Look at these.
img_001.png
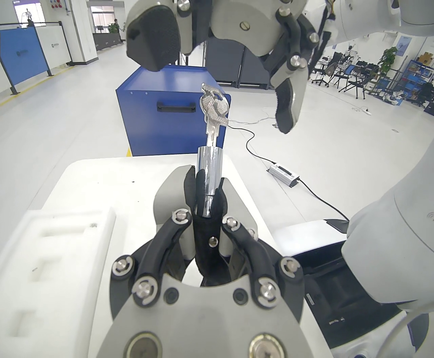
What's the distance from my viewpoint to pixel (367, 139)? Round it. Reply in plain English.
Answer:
That's 8 feet.
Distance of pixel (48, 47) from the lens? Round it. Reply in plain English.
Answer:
It's roughly 12 feet from the lens.
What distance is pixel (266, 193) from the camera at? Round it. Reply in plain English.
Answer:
Close to 5 feet.
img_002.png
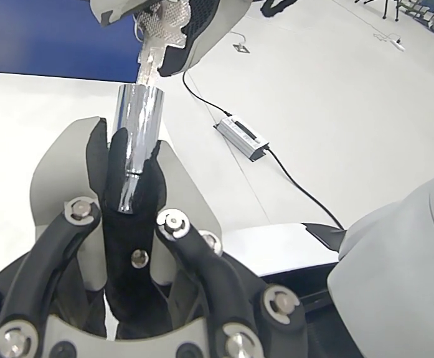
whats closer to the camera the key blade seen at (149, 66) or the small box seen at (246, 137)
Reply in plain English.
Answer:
Going with the key blade.
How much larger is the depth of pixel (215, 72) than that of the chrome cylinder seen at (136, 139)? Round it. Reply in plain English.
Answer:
That's about 7 feet.
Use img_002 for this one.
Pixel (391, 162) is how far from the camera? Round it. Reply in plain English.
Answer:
Its depth is about 8 feet.
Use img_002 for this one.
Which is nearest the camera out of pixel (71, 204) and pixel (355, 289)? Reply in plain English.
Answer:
Pixel (71, 204), by the look of it.
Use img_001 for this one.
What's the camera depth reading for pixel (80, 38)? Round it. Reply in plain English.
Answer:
I'd say 14 feet.
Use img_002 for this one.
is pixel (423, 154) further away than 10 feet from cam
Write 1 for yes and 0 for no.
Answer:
0
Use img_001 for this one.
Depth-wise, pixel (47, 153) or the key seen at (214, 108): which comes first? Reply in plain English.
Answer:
Looks like the key seen at (214, 108).
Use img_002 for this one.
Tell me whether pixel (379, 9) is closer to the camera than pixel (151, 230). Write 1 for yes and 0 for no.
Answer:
0
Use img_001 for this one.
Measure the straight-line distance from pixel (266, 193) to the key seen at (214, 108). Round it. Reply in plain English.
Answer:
Looks like 5 feet.
